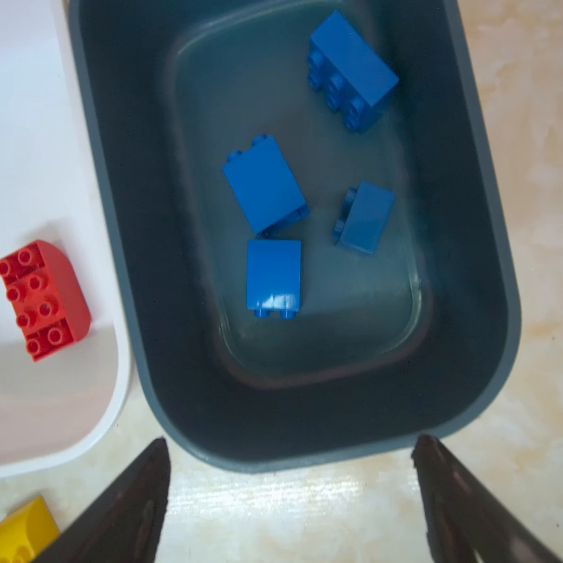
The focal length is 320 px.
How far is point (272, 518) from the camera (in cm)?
20.5
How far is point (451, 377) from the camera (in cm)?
15.0
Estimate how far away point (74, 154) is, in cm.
21.1
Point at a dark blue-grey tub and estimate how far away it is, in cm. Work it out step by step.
Position in the image: (474, 248)
Edge pixels: (111, 248), (494, 174)
Size in pixels = sqrt((494 - 111)^2 + (248 - 174)^2) = 390 px
Physical size: about 16.3 cm
Depth = focal length * physical size / size in pixels = 320 * 16.3 / 390 = 13.4 cm
